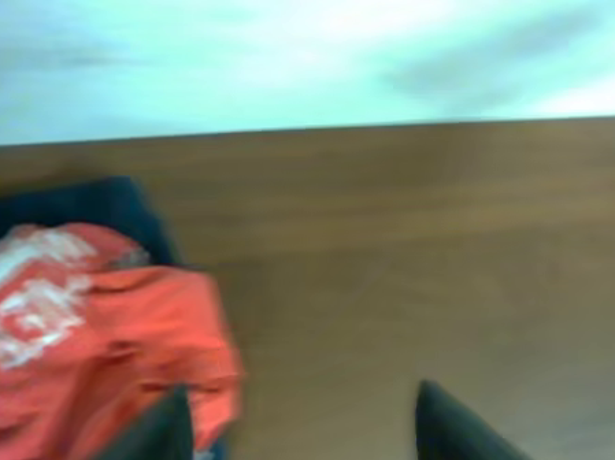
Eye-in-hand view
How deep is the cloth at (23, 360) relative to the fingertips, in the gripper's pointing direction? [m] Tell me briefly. I'd say 0.164 metres.
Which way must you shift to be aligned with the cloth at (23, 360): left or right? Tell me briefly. Left!
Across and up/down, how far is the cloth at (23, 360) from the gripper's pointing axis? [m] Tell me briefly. You'd move 0.192 metres to the left and 0.129 metres down.
